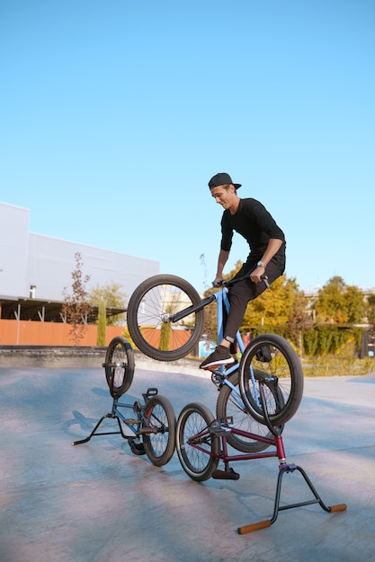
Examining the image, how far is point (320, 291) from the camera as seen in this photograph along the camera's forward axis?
226ft

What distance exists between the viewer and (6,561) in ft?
8.84

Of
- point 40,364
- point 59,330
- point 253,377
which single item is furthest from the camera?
point 59,330

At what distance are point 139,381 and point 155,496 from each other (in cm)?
670

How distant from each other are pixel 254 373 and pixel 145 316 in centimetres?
138

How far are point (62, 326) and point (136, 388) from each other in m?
28.6

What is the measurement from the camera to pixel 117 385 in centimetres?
638

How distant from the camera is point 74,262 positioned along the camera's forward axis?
61.0 metres

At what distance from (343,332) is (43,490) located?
108ft

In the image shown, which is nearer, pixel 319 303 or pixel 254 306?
pixel 254 306

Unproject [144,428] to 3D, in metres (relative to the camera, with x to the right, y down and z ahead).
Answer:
(-0.42, 1.43, 5.13)

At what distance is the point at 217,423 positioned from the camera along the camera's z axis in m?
4.40

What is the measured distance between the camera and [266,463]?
5.08 metres

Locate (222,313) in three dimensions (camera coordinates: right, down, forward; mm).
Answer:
(325, 304, 4926)

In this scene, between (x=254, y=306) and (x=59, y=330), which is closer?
(x=59, y=330)

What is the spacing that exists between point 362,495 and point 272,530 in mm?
1099

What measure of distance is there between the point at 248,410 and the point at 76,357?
37.6 ft

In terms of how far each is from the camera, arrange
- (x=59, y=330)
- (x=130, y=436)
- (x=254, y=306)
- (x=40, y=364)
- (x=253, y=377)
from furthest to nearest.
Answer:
(x=254, y=306), (x=59, y=330), (x=40, y=364), (x=130, y=436), (x=253, y=377)

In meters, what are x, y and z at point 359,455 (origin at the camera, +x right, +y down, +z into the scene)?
(1.71, 1.74, 5.29)

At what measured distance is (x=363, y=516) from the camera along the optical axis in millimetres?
3512

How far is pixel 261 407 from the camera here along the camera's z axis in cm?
414

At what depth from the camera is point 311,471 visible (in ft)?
15.3

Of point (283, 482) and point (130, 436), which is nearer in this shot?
point (283, 482)
